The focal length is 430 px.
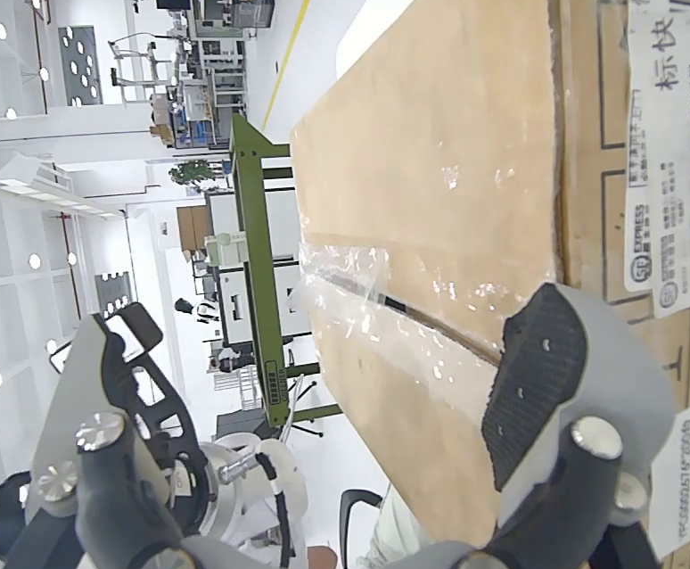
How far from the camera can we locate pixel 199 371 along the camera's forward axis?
614.4 centimetres

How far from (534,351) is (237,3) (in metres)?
4.40

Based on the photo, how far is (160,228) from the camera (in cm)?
634.3

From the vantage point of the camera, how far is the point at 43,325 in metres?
6.07

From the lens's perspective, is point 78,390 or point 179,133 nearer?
point 78,390

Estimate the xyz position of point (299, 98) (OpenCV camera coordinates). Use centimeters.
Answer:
(-36.1, -140.6, 320.2)

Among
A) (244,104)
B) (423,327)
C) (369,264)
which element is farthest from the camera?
(244,104)

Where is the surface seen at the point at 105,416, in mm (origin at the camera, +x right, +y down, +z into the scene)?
(-48, 26, 82)

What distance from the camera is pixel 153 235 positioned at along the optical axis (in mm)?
6375

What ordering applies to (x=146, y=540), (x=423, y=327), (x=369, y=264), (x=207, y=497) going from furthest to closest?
(x=207, y=497) > (x=369, y=264) > (x=423, y=327) > (x=146, y=540)

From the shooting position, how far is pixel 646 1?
0.302 ft

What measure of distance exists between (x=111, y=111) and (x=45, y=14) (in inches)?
79.23

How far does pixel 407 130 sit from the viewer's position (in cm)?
16.2

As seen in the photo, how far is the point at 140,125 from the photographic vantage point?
17.861 feet

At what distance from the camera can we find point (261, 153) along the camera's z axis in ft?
2.95

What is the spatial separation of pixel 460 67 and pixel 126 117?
6.36m

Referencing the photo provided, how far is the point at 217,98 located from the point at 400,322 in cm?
582.0

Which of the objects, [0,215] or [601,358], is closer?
[601,358]

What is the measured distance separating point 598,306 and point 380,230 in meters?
0.12

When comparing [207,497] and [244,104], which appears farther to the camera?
[244,104]

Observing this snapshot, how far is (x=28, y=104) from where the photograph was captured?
572.7 cm

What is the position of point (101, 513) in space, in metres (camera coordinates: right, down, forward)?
(-0.039, 0.036, 0.064)

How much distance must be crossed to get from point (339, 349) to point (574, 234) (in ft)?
0.79
